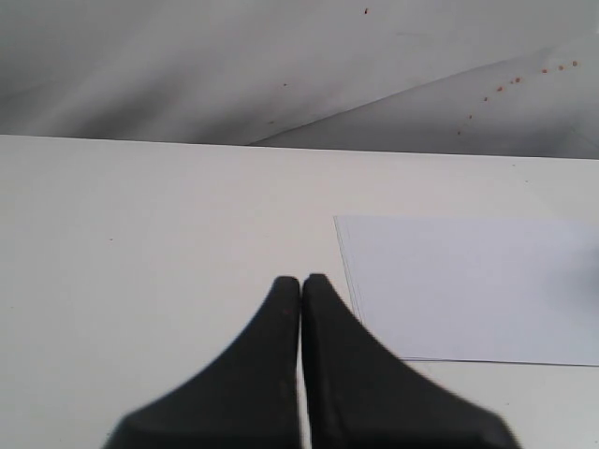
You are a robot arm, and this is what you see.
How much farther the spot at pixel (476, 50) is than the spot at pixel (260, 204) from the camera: 20 cm.
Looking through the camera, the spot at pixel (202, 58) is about 72 cm away.
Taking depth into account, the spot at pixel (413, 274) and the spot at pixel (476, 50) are 47 cm apart.
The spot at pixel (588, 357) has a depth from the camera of 38 cm.
